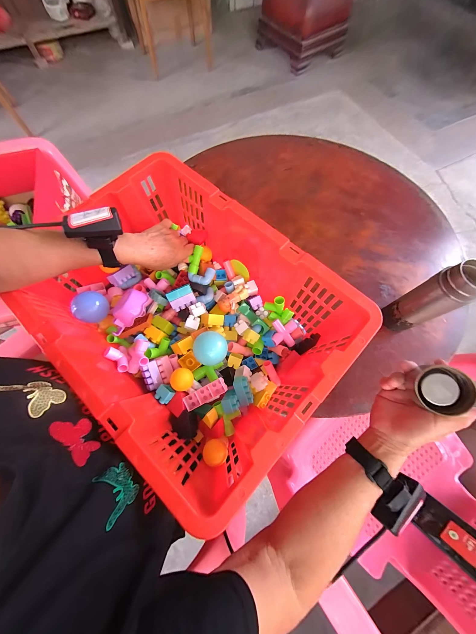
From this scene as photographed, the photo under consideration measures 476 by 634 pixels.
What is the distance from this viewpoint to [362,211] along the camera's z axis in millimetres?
590

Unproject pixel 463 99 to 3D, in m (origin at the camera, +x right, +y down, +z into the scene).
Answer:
(1.519, -1.452, 1.508)

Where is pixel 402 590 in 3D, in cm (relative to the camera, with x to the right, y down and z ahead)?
(38.3, 63.9, 46.7)

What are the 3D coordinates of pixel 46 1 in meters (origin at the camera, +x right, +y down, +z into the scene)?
(-1.158, -1.894, 1.386)

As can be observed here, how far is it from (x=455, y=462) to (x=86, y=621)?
0.742 m

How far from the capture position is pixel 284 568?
22.1 cm

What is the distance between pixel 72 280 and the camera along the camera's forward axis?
16.14 inches

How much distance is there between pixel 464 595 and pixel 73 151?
7.914 feet

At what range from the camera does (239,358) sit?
1.269ft

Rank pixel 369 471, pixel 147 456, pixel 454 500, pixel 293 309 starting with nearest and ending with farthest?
pixel 147 456 < pixel 369 471 < pixel 293 309 < pixel 454 500

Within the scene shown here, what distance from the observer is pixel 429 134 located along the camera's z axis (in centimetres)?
144.6

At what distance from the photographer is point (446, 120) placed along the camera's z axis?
4.829 ft

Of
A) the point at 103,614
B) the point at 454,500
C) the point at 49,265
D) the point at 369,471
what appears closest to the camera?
the point at 103,614

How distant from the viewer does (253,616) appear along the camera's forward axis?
0.581 feet

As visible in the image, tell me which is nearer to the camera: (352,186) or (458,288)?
(458,288)

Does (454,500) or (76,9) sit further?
(76,9)

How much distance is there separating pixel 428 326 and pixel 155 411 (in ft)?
1.867

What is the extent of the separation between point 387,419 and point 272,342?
206 mm

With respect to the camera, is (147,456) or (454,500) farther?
(454,500)

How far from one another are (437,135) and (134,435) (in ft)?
7.411

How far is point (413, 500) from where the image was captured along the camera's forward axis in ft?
0.848

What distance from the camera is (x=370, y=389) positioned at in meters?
0.414

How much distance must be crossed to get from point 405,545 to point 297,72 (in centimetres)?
256.9
